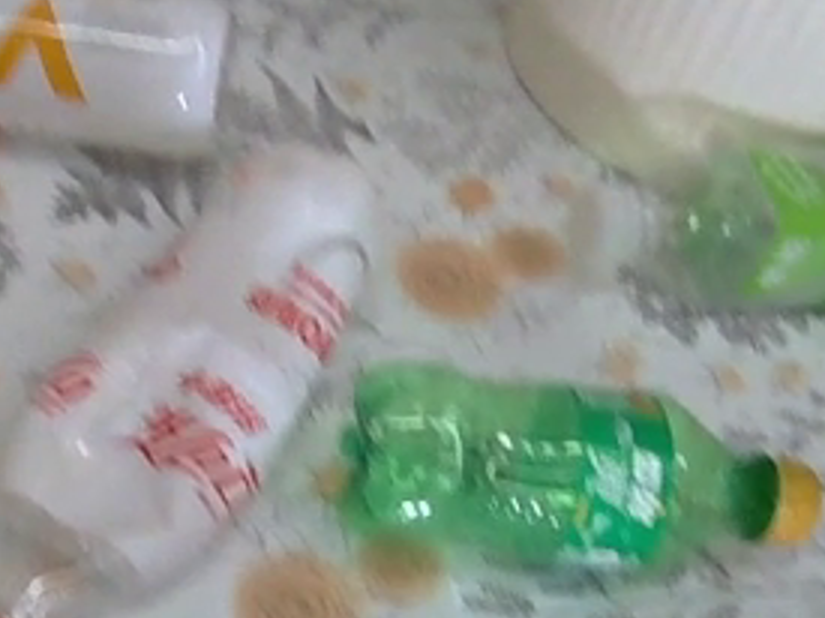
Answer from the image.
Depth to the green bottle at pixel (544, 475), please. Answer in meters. 0.372m
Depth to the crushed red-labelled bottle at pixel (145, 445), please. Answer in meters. 0.371m
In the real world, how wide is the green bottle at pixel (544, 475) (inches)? 2.3in
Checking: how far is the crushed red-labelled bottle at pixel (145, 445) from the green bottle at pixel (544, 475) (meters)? 0.127m
